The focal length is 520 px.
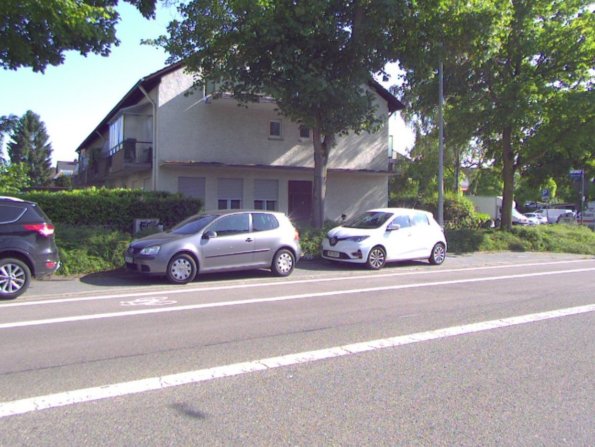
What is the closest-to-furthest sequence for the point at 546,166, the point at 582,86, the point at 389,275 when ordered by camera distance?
the point at 389,275
the point at 582,86
the point at 546,166

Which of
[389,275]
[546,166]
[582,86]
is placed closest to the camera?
[389,275]

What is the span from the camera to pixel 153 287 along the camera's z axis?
30.8 feet

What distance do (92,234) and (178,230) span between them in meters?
2.65

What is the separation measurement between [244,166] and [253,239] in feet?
40.5

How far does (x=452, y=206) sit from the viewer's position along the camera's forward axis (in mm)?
25818

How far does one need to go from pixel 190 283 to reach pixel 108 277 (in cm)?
180

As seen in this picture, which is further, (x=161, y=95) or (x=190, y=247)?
(x=161, y=95)

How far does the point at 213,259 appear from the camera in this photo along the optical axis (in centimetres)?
1081

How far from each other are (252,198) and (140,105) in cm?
689

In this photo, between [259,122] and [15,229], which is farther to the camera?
[259,122]

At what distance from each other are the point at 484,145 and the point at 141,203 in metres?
16.4

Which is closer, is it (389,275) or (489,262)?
(389,275)

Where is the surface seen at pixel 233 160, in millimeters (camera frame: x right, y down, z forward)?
(-2789, -2590, 21860)

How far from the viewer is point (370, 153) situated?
26792mm

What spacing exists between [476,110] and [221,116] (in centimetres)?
1058

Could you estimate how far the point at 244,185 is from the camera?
23438 millimetres

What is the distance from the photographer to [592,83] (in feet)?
66.6

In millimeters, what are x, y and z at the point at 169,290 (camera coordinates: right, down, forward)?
(-2312, 1160, 9180)

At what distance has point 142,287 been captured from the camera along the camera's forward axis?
31.0ft

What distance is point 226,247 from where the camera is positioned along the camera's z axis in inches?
433

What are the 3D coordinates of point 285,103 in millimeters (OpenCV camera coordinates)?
(-359, -3311, 14790)

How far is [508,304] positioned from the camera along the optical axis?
25.9 ft
